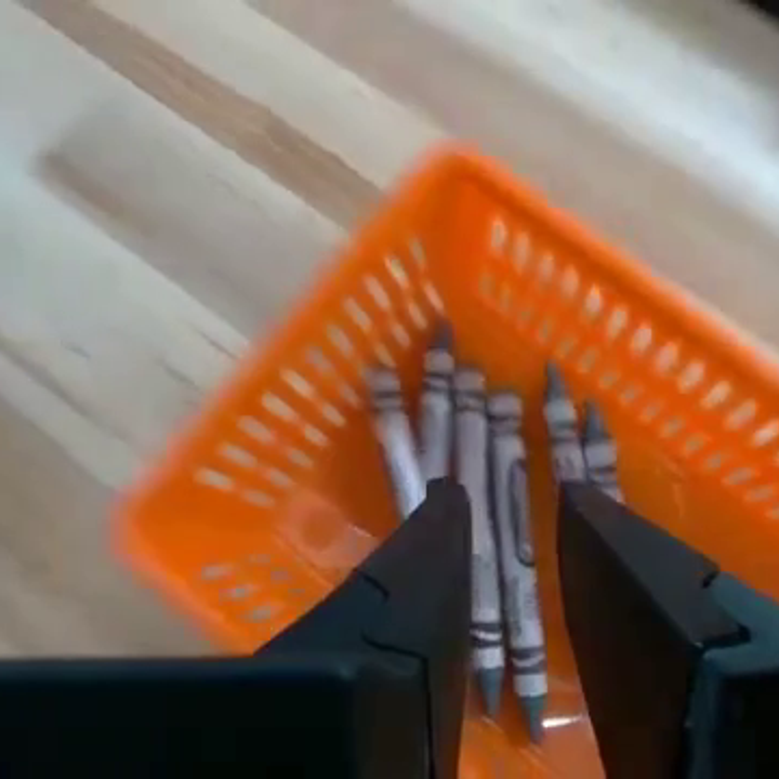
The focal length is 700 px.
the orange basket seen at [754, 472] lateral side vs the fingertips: right
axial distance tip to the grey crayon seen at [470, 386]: 0.086 m
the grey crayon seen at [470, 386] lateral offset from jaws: 0.007 m left
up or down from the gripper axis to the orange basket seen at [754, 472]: down
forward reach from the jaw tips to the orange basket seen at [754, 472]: 0.061 m
